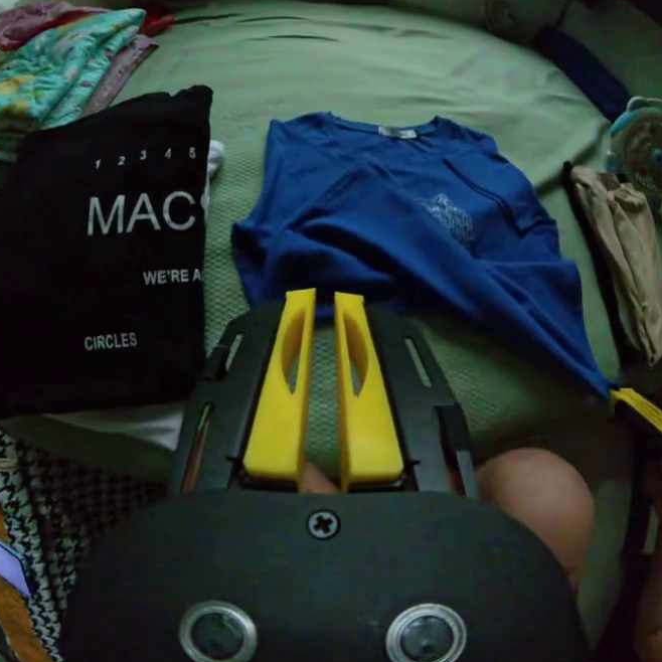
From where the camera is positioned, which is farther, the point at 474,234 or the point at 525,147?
the point at 525,147

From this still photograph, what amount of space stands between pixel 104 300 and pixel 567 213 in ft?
2.29

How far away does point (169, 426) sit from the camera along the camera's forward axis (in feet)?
0.85

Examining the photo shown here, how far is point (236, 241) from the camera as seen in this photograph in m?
0.30

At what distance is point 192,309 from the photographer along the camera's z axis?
267mm

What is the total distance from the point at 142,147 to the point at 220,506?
1.121 feet

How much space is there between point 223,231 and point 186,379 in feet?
0.57

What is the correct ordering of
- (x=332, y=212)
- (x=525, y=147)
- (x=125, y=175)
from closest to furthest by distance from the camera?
(x=125, y=175) → (x=332, y=212) → (x=525, y=147)

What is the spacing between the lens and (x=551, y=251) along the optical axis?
1.138 ft

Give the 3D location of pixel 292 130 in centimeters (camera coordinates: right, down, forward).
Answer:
(-5.8, -29.9, 35.7)

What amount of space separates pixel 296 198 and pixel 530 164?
47.4cm

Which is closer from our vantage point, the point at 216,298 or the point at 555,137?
the point at 216,298

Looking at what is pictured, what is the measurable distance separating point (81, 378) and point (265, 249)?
0.772 ft

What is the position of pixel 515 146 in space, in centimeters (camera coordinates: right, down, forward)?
(37.7, -36.6, 42.4)

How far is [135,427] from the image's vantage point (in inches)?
9.80

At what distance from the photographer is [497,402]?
0.30 metres

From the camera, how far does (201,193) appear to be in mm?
268

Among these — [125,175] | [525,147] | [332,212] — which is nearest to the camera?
[125,175]

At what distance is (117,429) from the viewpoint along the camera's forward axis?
245 mm

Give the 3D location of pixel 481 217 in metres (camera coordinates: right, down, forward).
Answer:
(0.206, -0.152, 0.336)

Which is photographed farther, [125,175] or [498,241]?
[498,241]

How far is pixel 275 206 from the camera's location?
317 mm

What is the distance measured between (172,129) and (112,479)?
0.60 meters
